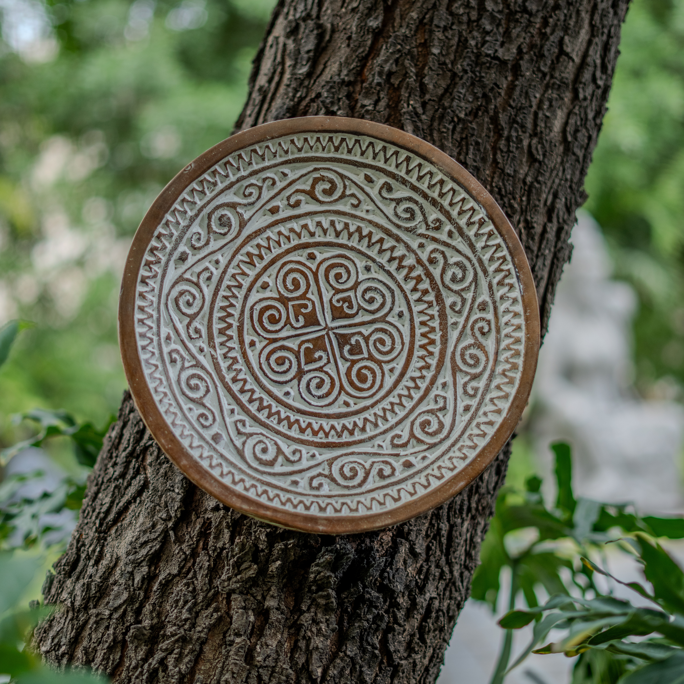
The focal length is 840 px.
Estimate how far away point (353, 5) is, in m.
0.52
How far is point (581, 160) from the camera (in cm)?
54.0
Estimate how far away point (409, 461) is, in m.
0.48
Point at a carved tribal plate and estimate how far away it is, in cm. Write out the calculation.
Position in the image: (327, 326)
Opposite edges: (156, 199), (502, 445)
Size in pixels = sqrt((502 - 156)^2 + (445 - 199)^2) = 425 px
Real size: about 25.0 cm
Distance = focal length * real size / size in pixels = 840 * 25.0 / 425 = 49.4 cm
